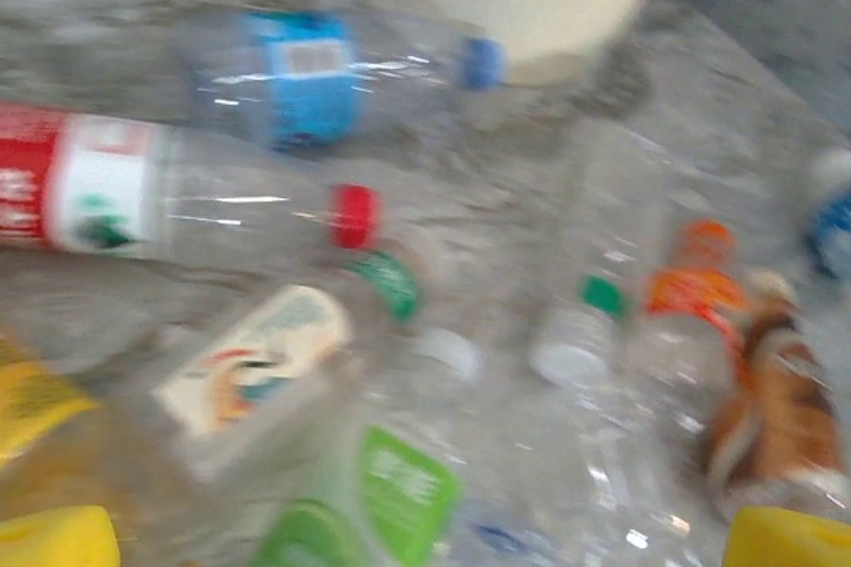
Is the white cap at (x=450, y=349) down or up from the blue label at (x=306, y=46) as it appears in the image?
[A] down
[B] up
[A] down
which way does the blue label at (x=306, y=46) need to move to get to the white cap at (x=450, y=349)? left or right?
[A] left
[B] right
[B] right
